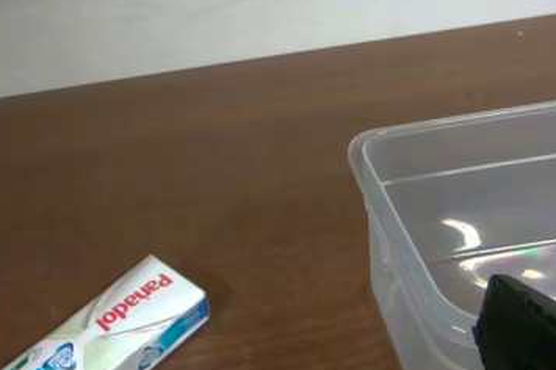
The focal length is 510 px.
Query: Lateral offset, tool tip to the box located at (105, 348)?
Result: 6.7 centimetres to the left.
Query: how far do the fingers have to go forward to get to the box located at (105, 348)
Result: Approximately 10.9 centimetres.
